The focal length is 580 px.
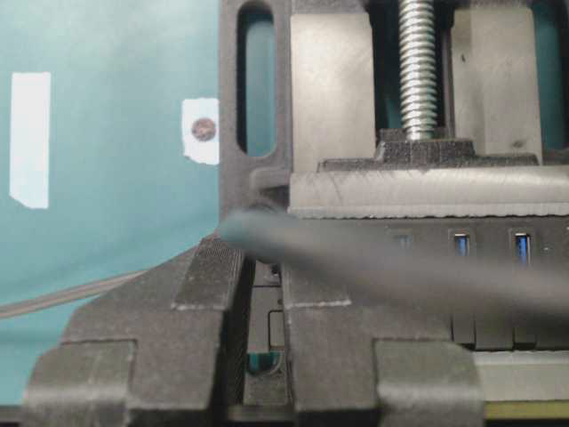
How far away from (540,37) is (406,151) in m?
0.105

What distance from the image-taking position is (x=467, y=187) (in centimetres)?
20.0

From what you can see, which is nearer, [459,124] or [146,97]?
[459,124]

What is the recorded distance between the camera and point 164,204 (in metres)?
0.256

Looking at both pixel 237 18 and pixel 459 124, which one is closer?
pixel 459 124

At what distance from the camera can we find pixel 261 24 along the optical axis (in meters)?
0.262

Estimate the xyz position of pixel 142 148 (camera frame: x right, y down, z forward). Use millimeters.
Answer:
(-62, -33, 259)

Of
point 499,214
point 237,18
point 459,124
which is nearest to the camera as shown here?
point 499,214

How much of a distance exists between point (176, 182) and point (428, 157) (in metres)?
0.111

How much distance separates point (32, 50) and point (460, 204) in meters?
0.200

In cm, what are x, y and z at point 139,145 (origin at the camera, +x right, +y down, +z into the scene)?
(-6.4, -3.4, 25.9)

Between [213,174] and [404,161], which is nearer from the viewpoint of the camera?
[404,161]

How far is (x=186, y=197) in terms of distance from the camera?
0.841 ft

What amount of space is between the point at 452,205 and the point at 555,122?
0.092 metres

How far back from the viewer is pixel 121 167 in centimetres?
25.8

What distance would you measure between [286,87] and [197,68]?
0.045 meters

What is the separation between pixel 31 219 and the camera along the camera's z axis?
257 mm

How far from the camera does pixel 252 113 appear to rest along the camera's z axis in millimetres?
259

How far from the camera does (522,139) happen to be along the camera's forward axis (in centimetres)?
22.5

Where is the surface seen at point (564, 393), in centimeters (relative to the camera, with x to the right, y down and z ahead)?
(9.4, 5.8, 19.2)

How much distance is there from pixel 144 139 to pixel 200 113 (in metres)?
0.028

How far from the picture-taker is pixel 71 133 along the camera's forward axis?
26.0cm

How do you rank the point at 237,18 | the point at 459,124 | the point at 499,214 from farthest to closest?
the point at 237,18 > the point at 459,124 > the point at 499,214
